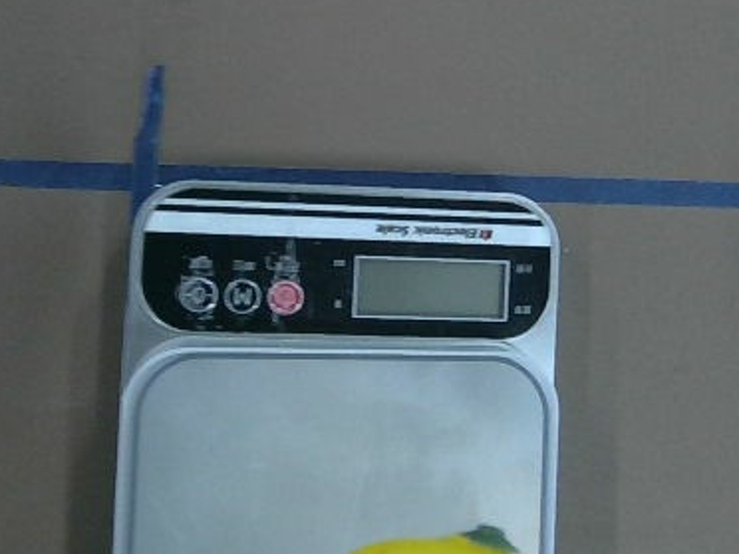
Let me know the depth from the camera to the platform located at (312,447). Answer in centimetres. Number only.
31.5
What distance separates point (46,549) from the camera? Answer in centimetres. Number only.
34.0
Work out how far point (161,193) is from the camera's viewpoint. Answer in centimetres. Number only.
31.3
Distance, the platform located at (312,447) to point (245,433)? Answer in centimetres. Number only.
2.3
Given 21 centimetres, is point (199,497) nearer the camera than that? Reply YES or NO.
NO.
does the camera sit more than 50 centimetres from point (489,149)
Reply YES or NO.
NO.
